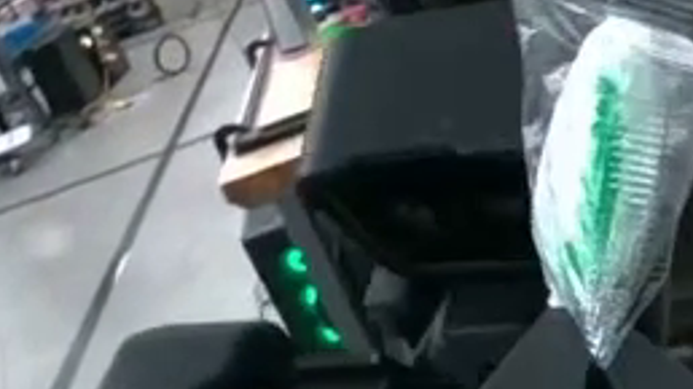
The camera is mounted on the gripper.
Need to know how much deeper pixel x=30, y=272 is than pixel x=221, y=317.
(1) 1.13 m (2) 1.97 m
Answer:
(1)
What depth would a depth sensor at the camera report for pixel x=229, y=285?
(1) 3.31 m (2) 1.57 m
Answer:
(1)
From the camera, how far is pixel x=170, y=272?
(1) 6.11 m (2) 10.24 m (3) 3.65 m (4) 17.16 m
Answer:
(3)
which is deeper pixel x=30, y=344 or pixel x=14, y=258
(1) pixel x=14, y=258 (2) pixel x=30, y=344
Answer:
(1)
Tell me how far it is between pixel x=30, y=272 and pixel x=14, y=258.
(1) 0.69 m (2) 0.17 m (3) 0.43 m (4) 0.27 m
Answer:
(4)
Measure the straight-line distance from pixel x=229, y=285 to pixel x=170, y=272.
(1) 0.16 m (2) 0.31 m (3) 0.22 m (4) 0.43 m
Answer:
(4)
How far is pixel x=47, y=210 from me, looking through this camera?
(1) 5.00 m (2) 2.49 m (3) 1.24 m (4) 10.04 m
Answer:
(1)
